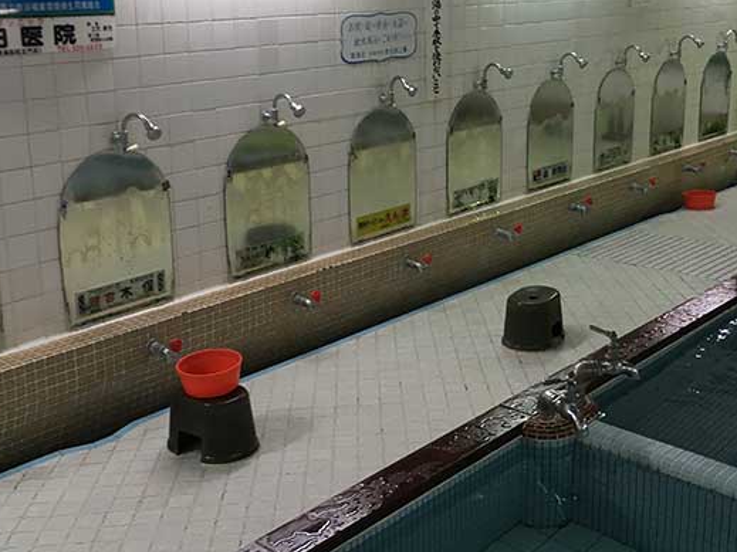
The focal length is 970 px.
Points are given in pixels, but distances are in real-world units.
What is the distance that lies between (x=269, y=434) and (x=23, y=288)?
49.6 inches

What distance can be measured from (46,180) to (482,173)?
3.13 metres

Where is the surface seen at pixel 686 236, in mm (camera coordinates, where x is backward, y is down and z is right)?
(-7460, -307, 2455)

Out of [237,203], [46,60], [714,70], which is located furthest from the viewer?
[714,70]

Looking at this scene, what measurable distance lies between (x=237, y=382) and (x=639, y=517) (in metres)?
1.81

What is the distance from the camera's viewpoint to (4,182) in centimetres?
410

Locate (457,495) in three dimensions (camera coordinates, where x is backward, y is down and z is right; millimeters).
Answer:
(-3722, 831, 339)

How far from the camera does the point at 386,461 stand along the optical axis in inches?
166

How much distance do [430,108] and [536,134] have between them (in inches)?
45.9

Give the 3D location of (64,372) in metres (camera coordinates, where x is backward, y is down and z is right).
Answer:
(-4.32, 0.42, -1.33)

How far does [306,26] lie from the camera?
16.7 ft

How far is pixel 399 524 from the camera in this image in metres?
3.50

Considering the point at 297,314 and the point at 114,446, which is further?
the point at 297,314

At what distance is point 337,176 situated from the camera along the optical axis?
549 cm

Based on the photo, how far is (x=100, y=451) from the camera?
14.4 ft

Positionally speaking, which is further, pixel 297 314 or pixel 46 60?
pixel 297 314

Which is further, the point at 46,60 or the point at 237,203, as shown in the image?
the point at 237,203

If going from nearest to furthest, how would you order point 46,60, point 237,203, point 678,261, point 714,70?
point 46,60 < point 237,203 < point 678,261 < point 714,70

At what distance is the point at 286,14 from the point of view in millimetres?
4988

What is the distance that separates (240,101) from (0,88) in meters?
1.25

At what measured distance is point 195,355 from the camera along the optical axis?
4.42 metres

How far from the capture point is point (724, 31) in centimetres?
856

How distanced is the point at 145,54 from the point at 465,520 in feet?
8.16
